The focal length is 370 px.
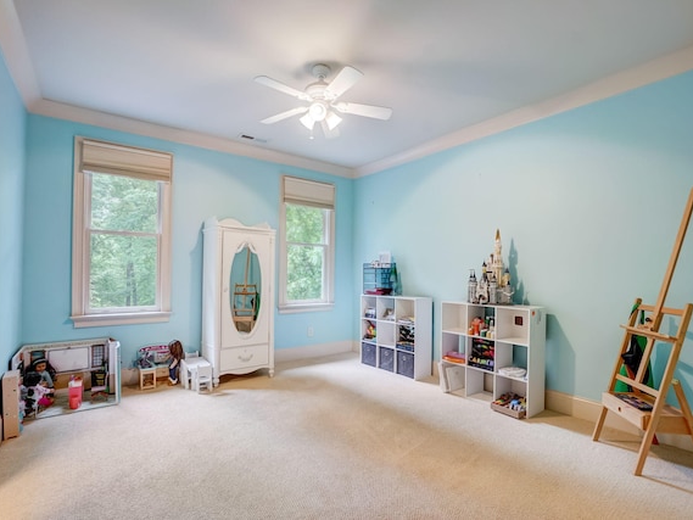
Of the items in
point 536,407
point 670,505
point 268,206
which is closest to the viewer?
point 670,505

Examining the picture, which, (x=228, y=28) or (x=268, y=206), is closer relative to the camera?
(x=228, y=28)

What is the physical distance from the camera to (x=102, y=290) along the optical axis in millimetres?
3610

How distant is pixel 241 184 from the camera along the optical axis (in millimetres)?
4440

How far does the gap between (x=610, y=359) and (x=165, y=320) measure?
4.07 meters

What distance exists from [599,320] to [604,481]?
123cm

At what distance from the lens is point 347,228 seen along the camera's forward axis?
538cm

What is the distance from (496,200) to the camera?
3628 mm

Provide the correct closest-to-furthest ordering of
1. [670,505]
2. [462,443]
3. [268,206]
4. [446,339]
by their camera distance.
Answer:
[670,505] → [462,443] → [446,339] → [268,206]

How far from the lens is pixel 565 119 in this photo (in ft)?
10.2

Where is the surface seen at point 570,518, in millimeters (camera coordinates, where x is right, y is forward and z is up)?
(1085, 1795, -1251)

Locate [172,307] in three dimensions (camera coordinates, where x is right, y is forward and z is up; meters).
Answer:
(-1.85, 3.93, -0.51)

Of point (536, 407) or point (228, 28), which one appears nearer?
point (228, 28)

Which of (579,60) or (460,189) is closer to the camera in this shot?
(579,60)

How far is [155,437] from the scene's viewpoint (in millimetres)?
2571

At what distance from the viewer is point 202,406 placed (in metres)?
3.17

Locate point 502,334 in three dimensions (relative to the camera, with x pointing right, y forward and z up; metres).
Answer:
(1.40, 3.32, -0.67)

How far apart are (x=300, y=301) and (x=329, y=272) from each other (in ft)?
1.91

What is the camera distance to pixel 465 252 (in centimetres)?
390

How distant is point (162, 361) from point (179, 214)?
154cm

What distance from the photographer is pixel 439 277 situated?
4.19 metres

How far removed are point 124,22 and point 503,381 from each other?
389 centimetres

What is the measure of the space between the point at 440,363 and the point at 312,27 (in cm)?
305
